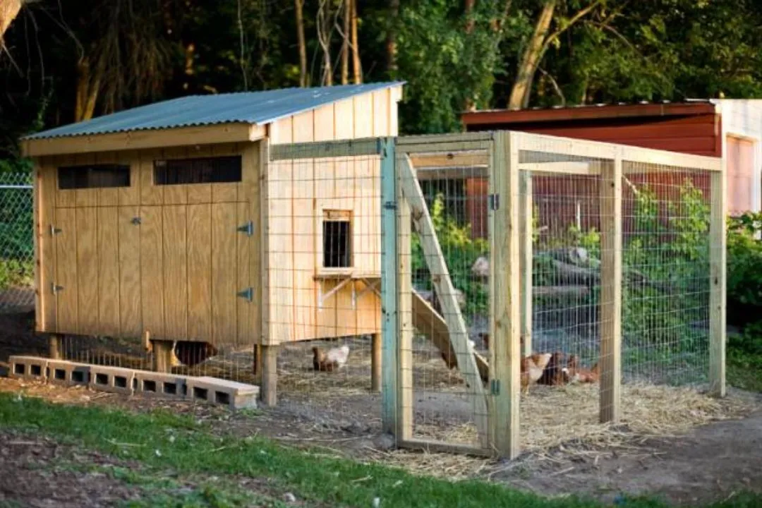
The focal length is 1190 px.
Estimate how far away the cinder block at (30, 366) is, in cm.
1086.7
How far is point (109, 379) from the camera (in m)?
10.15
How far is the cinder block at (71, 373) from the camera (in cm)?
1051.6
